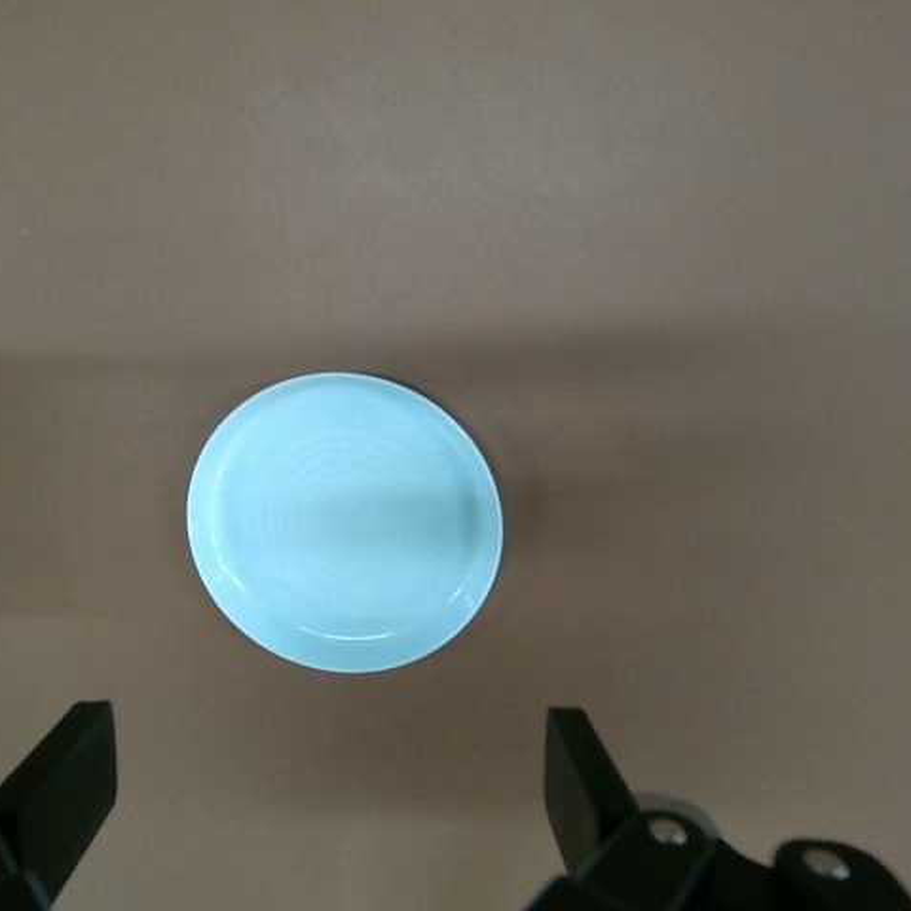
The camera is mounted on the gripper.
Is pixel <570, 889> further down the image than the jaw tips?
Yes

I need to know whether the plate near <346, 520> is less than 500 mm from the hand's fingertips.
Yes

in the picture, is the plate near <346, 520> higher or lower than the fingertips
Higher

